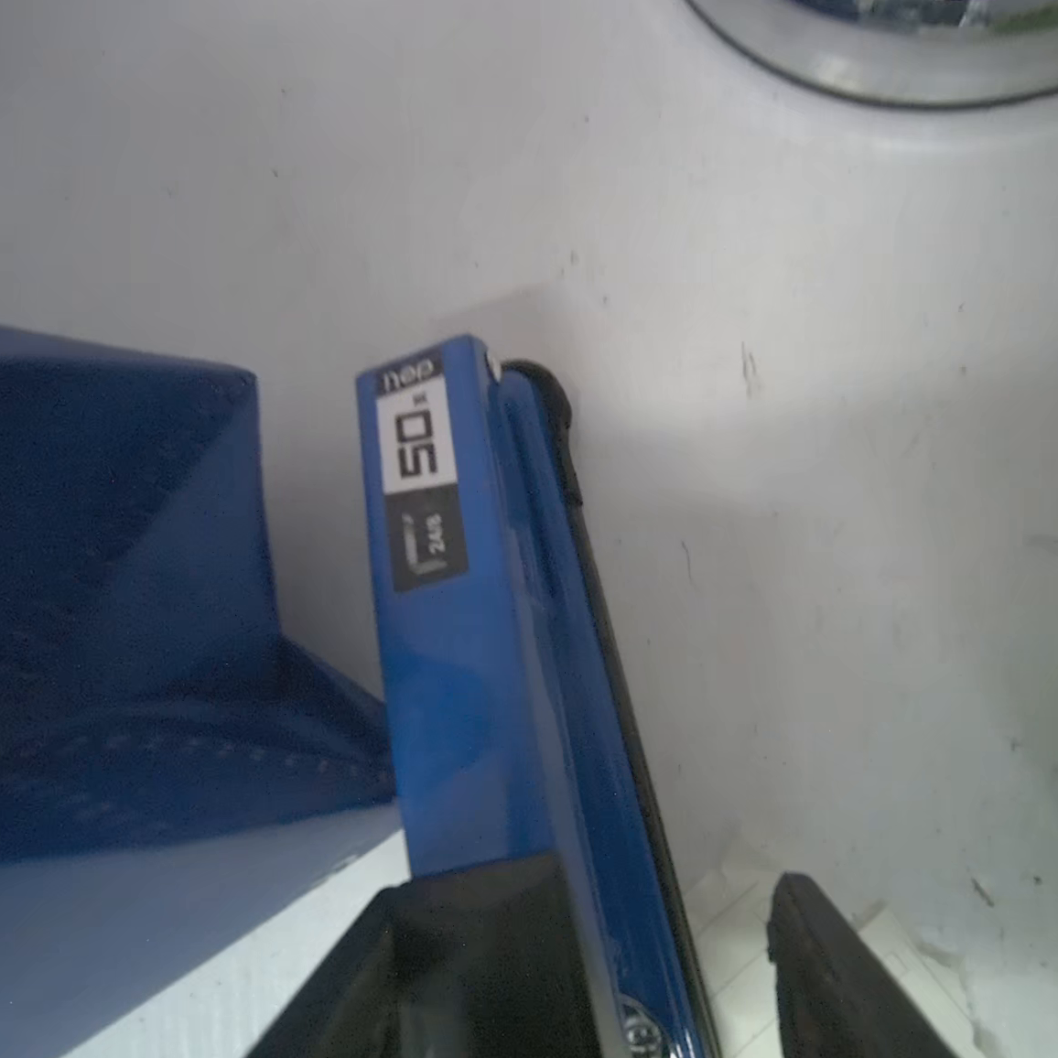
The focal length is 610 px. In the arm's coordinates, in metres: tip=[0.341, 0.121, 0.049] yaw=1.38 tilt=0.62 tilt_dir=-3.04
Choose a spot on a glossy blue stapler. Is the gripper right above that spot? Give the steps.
Glossy blue stapler: pixel (469, 609)
Where the gripper would land: (579, 914)
Offset right in the picture ≈ -0.015 m
Offset up in the picture ≈ 0.043 m
Picture right, in the arm's axes = (cos(yaw), sin(yaw)) = (cos(1.38), sin(1.38)) = (0.190, 0.982)
Picture up, in the arm's axes = (-sin(yaw), cos(yaw)) = (-0.982, 0.190)
Move = offset right × picture right + offset up × picture up = -0.015 × (0.190, 0.982) + 0.043 × (-0.982, 0.190) = (-0.045, -0.007) m
Goal = tip + move = (0.341, 0.121) + (-0.045, -0.007) = (0.296, 0.114) m
Length of the move = √((-0.045)² + (-0.007)²) = 0.046 m
Lined up (within 0.02 m)? 0.046 ≥ 0.02, so no
